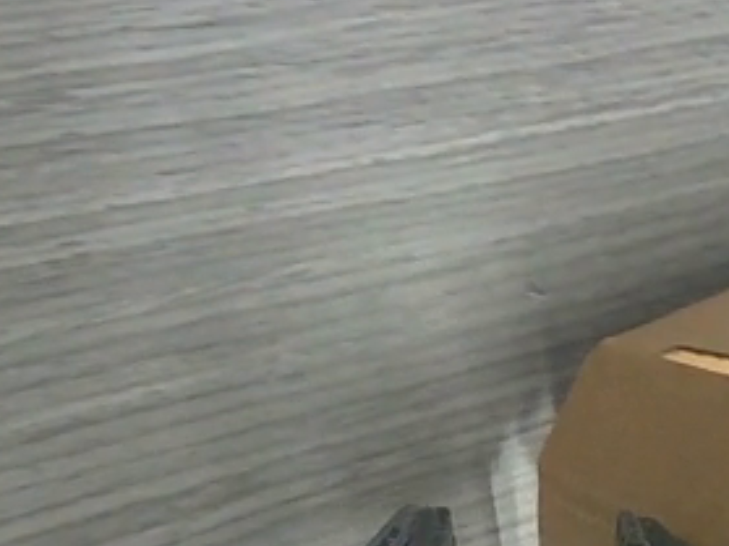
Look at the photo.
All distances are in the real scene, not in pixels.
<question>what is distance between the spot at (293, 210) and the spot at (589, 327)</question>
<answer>6.0 centimetres</answer>
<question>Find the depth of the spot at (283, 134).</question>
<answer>18.0 centimetres</answer>
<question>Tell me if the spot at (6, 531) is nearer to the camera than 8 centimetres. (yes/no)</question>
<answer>No</answer>
